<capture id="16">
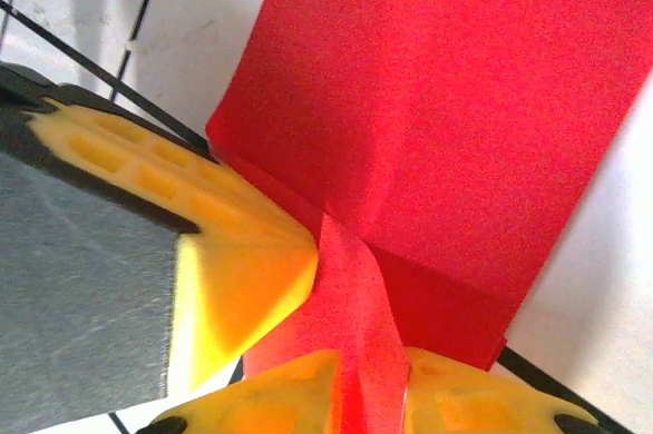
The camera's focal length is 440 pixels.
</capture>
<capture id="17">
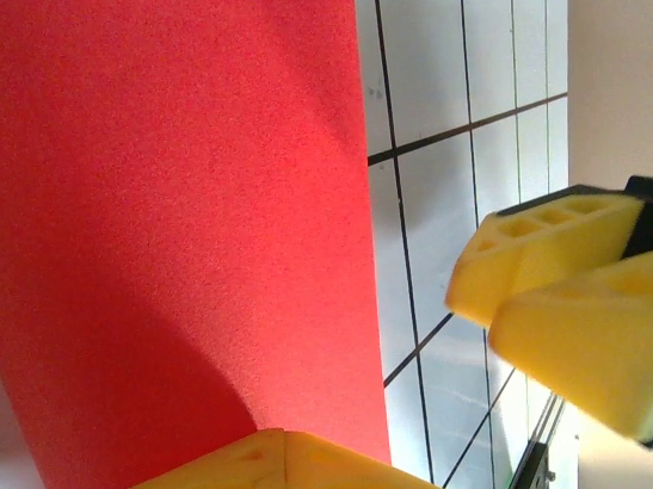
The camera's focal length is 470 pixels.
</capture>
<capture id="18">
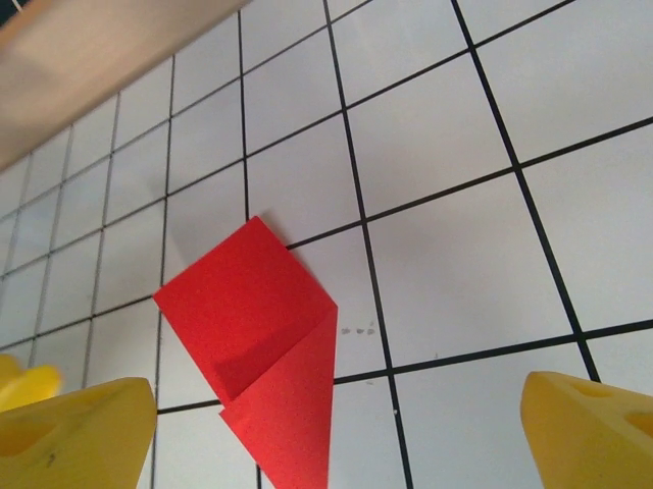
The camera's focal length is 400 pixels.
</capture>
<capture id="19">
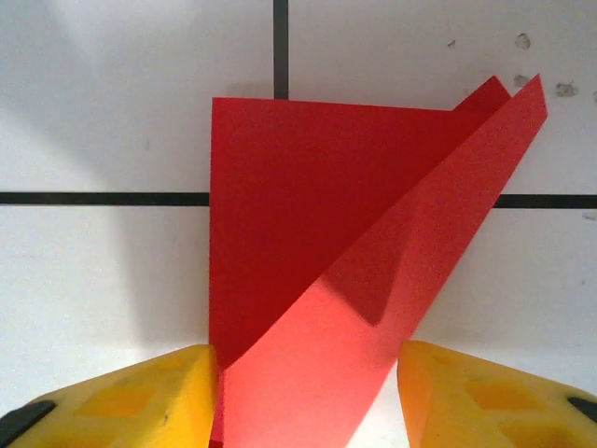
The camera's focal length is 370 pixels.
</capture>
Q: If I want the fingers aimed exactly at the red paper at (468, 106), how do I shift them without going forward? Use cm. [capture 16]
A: right: 2.1 cm and up: 5.1 cm
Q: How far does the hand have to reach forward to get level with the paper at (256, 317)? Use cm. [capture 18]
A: 16.0 cm
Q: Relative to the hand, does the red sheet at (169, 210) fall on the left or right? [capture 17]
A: left
